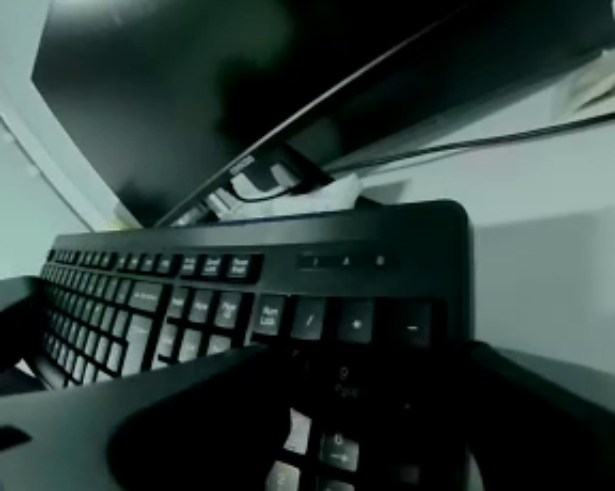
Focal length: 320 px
From this vantage point, how far off is the spot at (259, 238)? Answer in millimetres. Around 123 mm.
Find the distance between the spot at (368, 173) and the camera. Answer in millimetres. Around 394 mm.
So how much further back is the spot at (142, 169) than the spot at (156, 137), then? Answer in millimetres. Around 61 mm.
Judging from the image, how far is the spot at (368, 173) from the spot at (156, 137)? Answer in millimetres. Around 281 mm.
